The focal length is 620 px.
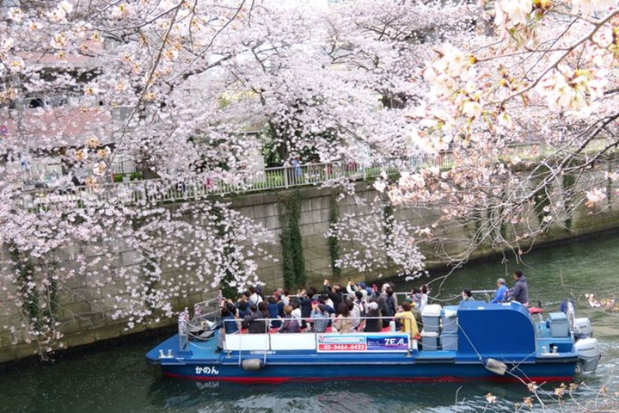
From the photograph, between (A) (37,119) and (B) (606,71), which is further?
(A) (37,119)

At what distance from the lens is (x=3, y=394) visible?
13.8 meters

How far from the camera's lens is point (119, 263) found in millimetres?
16812

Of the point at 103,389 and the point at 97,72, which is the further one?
the point at 97,72

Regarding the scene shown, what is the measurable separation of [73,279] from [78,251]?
73 cm

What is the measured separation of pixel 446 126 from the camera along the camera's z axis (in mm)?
3643

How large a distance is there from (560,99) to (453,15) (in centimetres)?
2402

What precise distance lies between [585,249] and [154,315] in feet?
57.0

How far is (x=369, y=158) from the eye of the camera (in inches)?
797

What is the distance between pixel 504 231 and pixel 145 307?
1492cm

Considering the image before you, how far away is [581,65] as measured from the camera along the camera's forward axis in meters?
5.68

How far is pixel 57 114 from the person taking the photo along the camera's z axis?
15570 mm

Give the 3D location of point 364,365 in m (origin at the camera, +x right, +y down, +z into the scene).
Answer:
(1.19, 3.44, 13.35)

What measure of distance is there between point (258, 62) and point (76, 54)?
5104 mm

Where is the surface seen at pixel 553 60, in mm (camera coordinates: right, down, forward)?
(1452, -868, 3664)

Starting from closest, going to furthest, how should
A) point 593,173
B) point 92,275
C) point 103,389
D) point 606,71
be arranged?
point 606,71 < point 103,389 < point 92,275 < point 593,173

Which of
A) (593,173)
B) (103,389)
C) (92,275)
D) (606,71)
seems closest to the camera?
(606,71)

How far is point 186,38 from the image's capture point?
761 centimetres

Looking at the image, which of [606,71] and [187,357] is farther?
[187,357]

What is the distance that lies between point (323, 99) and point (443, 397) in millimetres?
10295

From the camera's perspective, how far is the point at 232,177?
1773 cm

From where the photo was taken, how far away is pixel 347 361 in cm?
1336

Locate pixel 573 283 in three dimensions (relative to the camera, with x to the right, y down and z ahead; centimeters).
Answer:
(839, 244, 1952)
